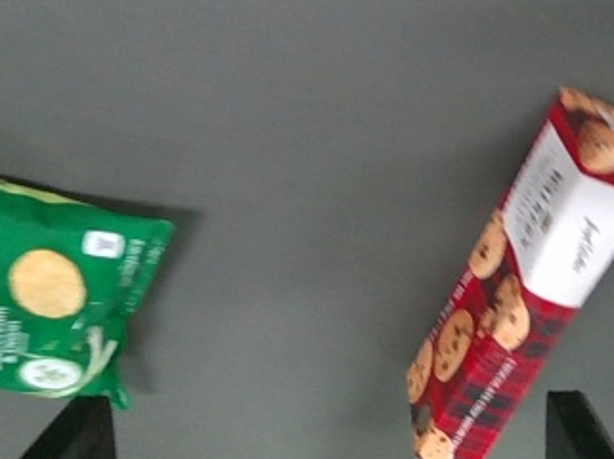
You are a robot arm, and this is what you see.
Question: For this image, determine the depth of the box at column 536, row 280. Give it in mm. Leave out the unit.
Answer: 388

Question: Is the gap between the camera and point column 370, row 230 smaller than 1100 mm? (yes/no)
Answer: Yes

Question: Hey, which is nearer the camera, point column 347, row 358 or point column 102, row 44?
Answer: point column 102, row 44

Question: Is point column 0, row 425 out past 300 mm from the camera? (yes/no)
Answer: Yes

